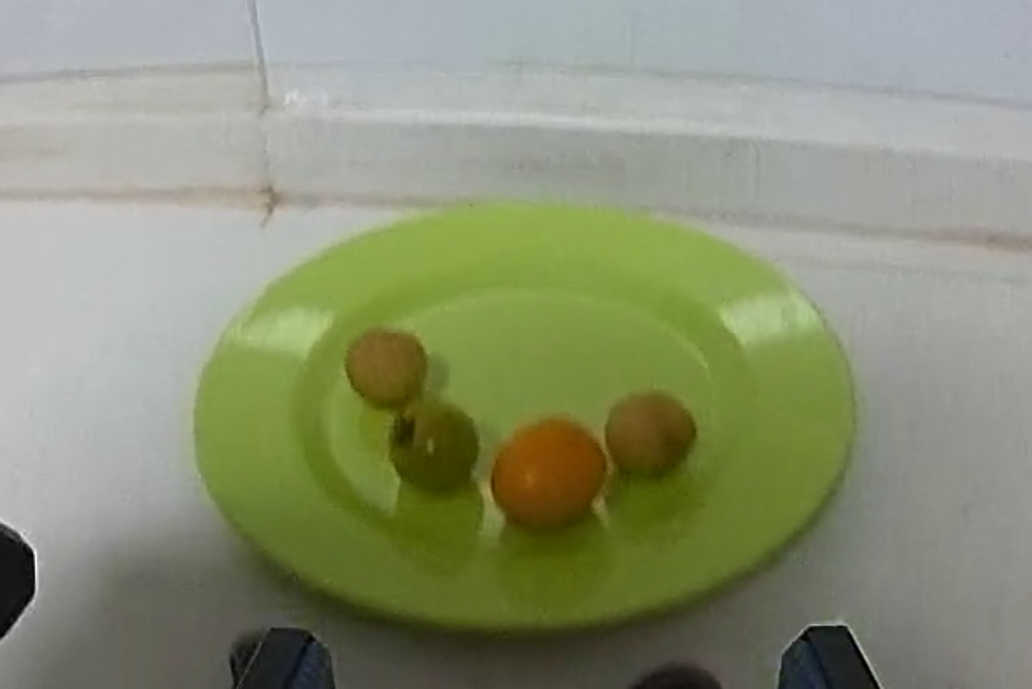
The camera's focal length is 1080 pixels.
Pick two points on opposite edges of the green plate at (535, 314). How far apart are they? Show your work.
Real size ≈ 20.9 cm
Edges: (195, 418), (854, 418)
Apparent size = 854 − 195 = 659 px
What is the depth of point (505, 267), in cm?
41.2
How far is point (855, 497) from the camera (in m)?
0.328
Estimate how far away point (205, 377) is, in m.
0.349
